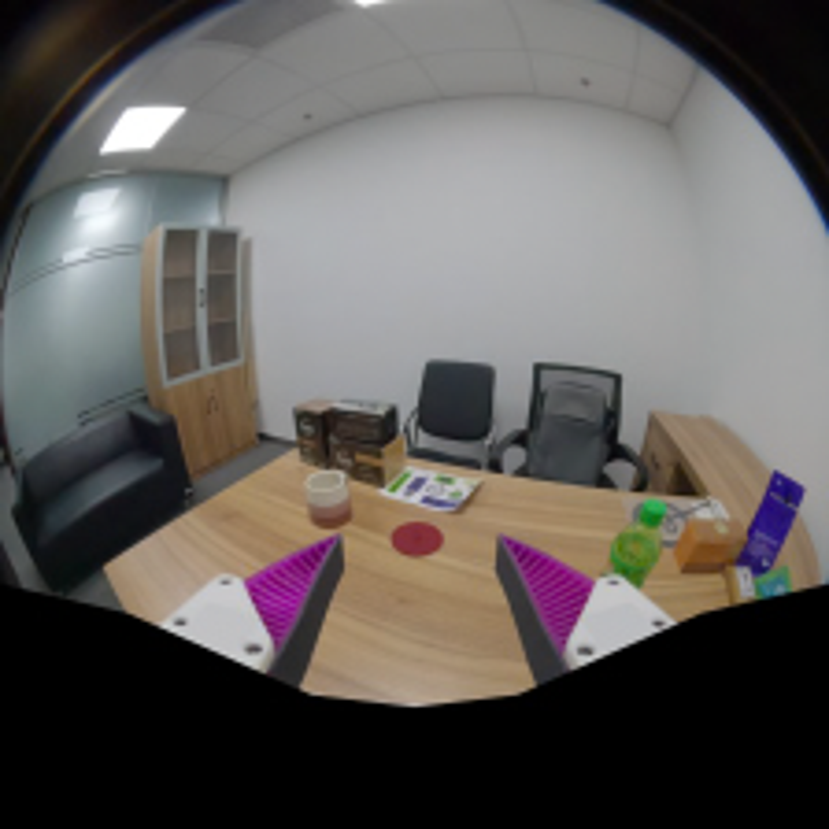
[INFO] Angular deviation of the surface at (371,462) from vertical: 0 degrees
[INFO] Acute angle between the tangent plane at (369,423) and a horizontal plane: 85 degrees
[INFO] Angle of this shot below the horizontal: 19 degrees
